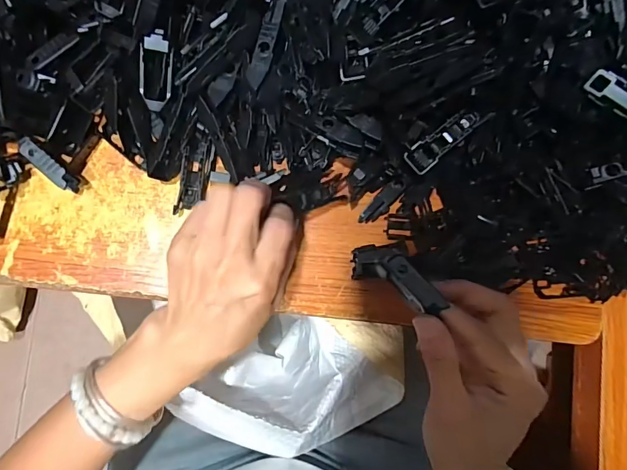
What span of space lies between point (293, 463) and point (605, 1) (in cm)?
40.7

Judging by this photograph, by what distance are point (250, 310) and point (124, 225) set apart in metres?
0.136

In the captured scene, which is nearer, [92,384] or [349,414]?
[92,384]

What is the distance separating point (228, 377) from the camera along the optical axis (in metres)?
0.423

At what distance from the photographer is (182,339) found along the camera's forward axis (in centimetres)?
25.4

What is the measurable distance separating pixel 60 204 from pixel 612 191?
39.3 cm

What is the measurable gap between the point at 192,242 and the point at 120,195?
110 mm

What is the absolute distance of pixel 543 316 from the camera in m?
0.331

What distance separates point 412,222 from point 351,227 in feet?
0.153

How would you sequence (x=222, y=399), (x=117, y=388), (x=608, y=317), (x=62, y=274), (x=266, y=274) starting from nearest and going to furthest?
(x=266, y=274) → (x=117, y=388) → (x=62, y=274) → (x=608, y=317) → (x=222, y=399)

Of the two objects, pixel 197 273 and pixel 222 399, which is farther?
pixel 222 399

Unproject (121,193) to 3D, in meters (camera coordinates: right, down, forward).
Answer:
(-0.145, -0.031, 0.308)

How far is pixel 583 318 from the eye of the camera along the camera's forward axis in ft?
1.104

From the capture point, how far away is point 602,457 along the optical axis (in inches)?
12.89

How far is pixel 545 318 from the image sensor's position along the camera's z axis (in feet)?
1.089

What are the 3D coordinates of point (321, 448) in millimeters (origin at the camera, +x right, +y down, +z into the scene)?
(7, 194, 377)

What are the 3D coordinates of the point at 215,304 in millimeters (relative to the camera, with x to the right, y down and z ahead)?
(-57, 40, 236)

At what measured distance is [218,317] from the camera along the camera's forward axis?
0.239 metres

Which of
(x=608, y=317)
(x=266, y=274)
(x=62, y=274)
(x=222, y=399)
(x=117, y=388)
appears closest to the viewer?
(x=266, y=274)

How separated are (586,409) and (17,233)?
46.4 centimetres

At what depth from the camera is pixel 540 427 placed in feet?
1.359

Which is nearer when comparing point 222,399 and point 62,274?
point 62,274

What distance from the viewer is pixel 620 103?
0.897ft
